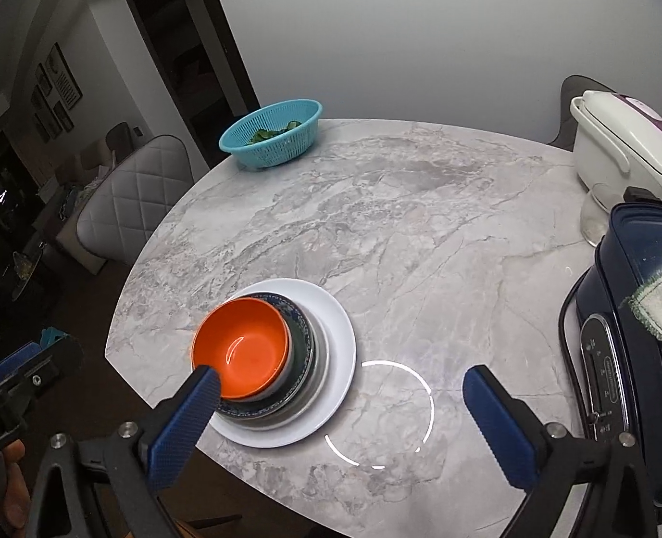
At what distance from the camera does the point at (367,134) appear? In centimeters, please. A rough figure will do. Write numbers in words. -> sixty-five centimetres
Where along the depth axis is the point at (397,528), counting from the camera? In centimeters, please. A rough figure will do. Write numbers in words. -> twenty-one centimetres
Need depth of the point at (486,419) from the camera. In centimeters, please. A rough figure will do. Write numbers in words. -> eight centimetres
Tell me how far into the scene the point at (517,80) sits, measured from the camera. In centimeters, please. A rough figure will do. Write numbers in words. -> seventy-one centimetres
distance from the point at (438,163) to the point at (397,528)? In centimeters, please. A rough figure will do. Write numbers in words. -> fifty-nine centimetres
